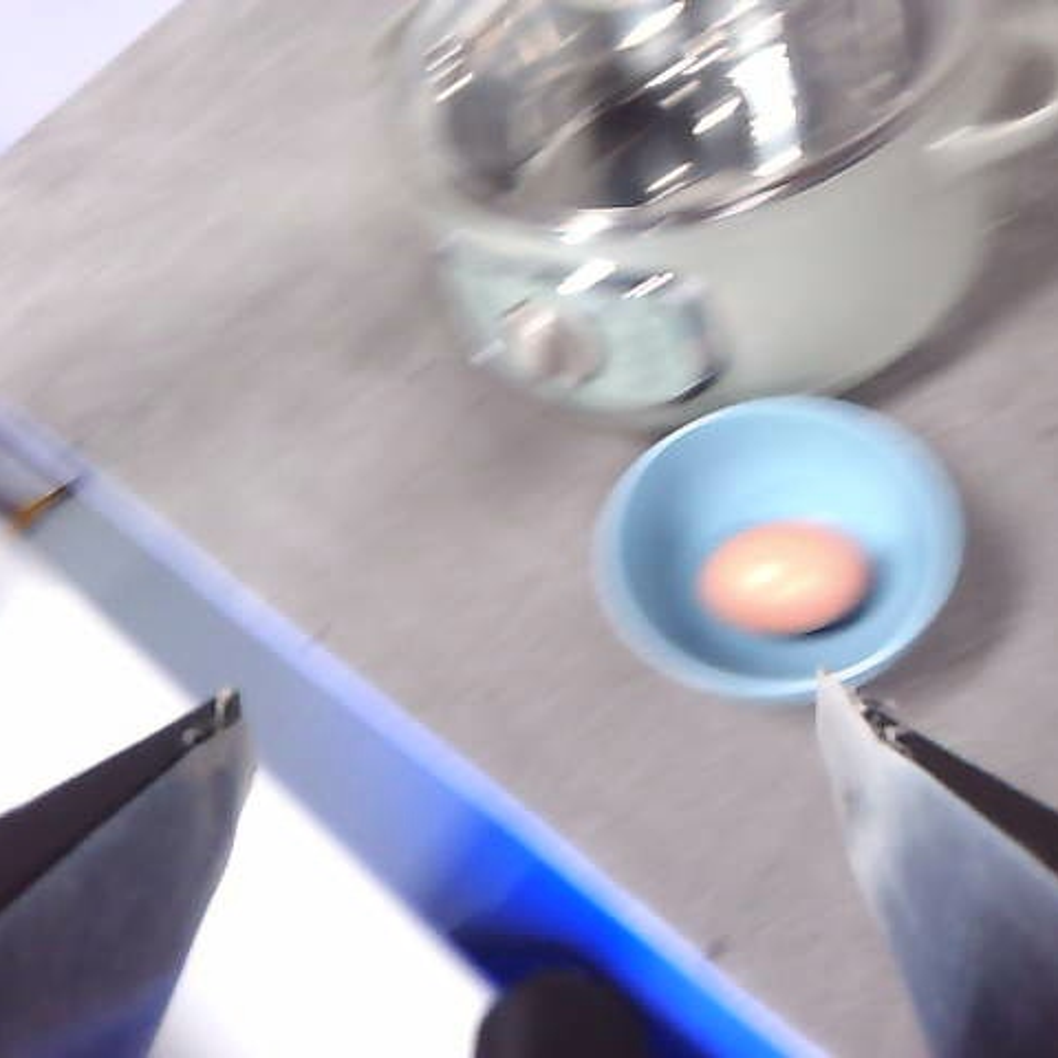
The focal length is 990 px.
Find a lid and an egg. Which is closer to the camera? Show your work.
Lid: at (644, 111), depth ≈ 47.9 cm
Egg: at (785, 578), depth ≈ 36.5 cm
Comparison: 36.5 < 47.9
Closer: egg
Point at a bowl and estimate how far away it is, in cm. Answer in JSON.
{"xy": [836, 463], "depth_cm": 38.4}
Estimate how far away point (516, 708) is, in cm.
40.6
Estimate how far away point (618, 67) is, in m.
0.466
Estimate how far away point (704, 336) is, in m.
0.362
